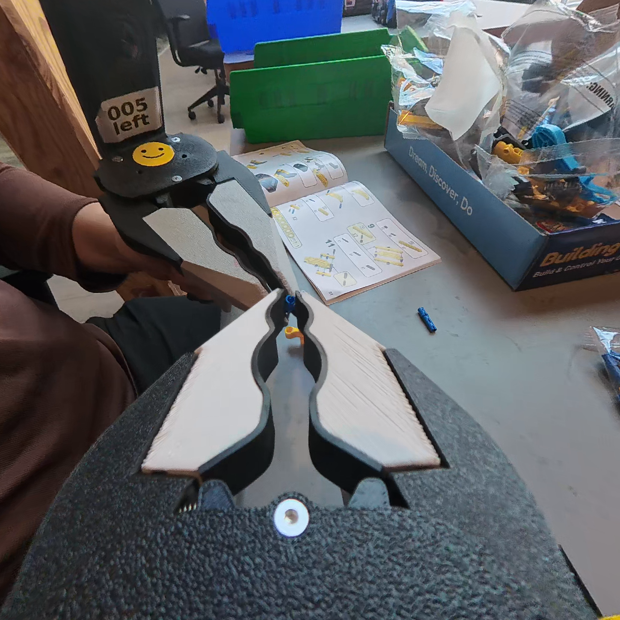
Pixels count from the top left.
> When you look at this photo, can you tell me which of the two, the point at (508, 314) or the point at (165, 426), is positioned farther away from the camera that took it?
It's the point at (508, 314).
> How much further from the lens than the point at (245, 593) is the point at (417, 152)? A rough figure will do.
0.35 m behind.
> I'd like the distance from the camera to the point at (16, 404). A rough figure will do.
Depth: 0.20 m.
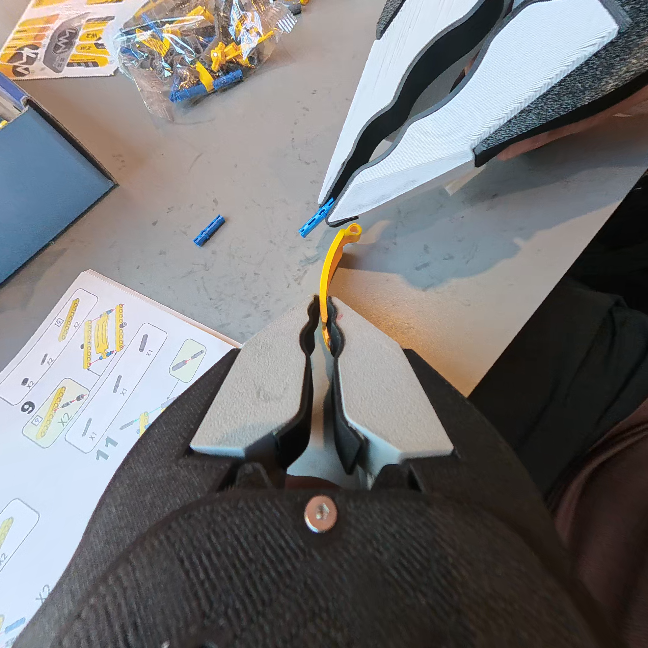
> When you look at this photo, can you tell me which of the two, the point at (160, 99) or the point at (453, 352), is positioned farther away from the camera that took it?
It's the point at (160, 99).
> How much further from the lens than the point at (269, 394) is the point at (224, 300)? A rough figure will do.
0.08 m behind.
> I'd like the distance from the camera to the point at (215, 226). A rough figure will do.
Depth: 0.17 m.
